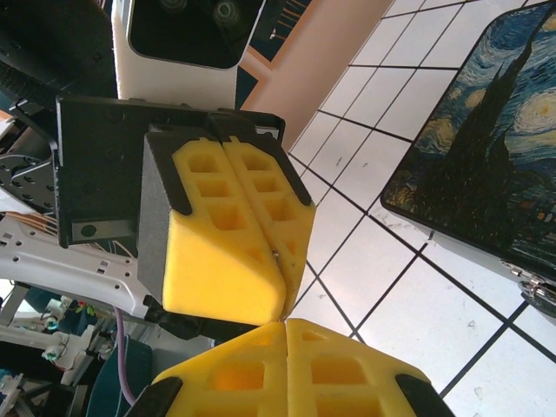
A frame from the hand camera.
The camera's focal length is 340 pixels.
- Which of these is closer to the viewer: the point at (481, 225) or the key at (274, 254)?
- The key at (274, 254)
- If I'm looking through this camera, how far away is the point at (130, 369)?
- 25.7 in
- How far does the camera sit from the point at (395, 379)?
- 2.4 in
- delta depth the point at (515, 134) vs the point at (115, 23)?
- 3.7 in
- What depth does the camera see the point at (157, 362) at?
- 27.7 in
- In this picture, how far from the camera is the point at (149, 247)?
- 4.5 in
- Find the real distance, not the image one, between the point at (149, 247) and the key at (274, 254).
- 1.7 in
